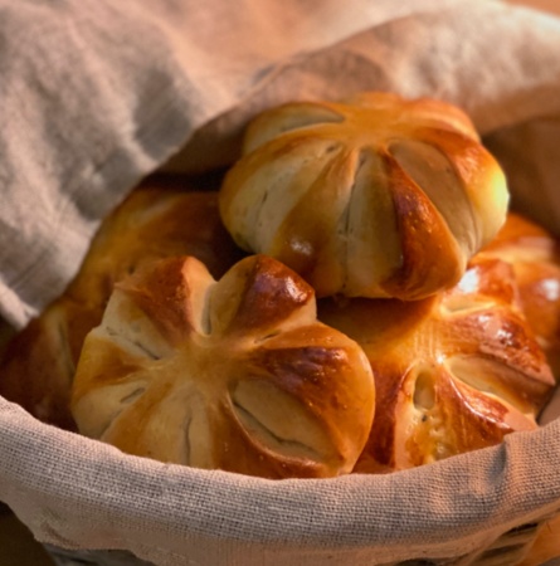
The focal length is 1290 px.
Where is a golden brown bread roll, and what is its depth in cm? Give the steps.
Position in the image: (225, 374)
Edge pixels: (84, 344), (374, 404)
Size in pixels = √((374 - 84)² + (404 - 344)²) = 296 px
Real size ≈ 9.5 cm
Depth = focal length · real size / size in pixels = 1290 · 9.5 / 296 = 41.4 cm
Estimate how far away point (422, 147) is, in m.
0.464
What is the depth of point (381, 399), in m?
0.436
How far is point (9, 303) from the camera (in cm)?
47.7
